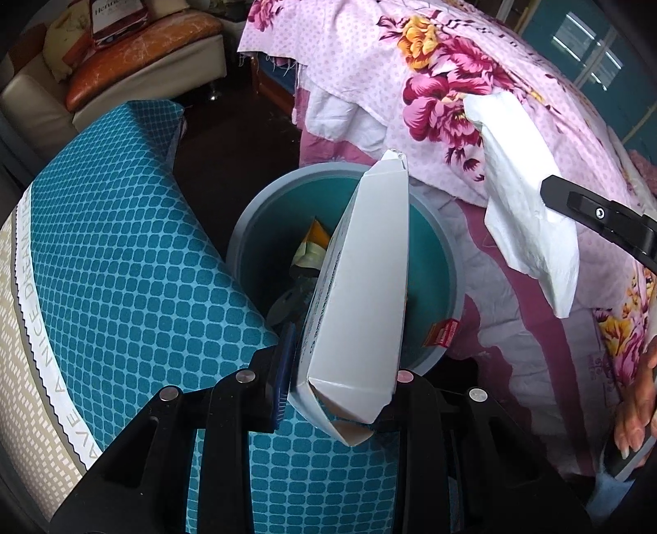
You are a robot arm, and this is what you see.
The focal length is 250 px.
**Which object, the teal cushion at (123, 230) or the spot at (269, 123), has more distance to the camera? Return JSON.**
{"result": "spot at (269, 123)"}

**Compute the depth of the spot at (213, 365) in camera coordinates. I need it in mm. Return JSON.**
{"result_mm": 136}

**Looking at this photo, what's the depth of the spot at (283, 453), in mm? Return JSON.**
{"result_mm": 123}

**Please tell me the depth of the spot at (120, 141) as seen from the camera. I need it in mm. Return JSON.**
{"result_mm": 185}

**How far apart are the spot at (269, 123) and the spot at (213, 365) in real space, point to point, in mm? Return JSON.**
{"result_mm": 956}

